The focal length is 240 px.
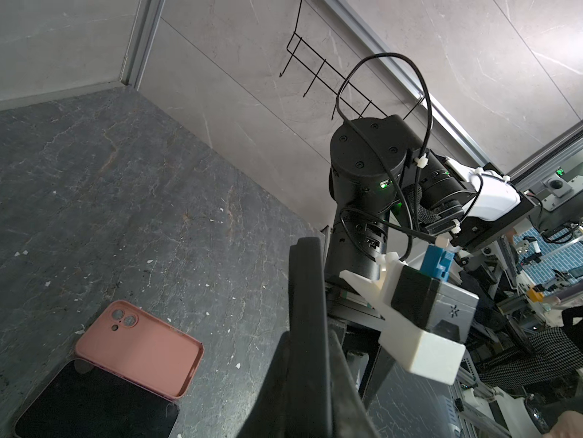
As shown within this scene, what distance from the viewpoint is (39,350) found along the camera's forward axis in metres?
0.316

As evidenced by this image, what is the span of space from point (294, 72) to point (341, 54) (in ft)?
0.421

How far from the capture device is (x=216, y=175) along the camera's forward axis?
68.2cm

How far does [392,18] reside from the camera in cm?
53.3

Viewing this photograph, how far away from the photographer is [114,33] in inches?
23.25

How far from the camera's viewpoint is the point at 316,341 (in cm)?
7.5

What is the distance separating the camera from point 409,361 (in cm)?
11.6

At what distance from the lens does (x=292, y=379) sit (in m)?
0.070

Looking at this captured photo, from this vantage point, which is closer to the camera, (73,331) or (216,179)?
(73,331)

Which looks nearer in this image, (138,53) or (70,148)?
(70,148)

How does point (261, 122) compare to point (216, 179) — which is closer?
point (216, 179)

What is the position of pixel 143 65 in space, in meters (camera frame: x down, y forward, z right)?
(-0.401, 0.698, -0.409)

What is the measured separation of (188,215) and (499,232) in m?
0.591

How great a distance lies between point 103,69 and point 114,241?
465 millimetres

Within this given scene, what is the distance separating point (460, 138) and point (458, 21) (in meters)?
0.251

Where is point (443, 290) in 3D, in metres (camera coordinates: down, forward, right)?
(0.032, 0.115, 0.074)

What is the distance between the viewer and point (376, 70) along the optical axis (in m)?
0.591

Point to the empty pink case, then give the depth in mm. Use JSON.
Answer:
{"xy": [141, 349], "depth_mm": 370}

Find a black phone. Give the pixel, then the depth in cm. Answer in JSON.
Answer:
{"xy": [96, 401], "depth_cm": 31.8}
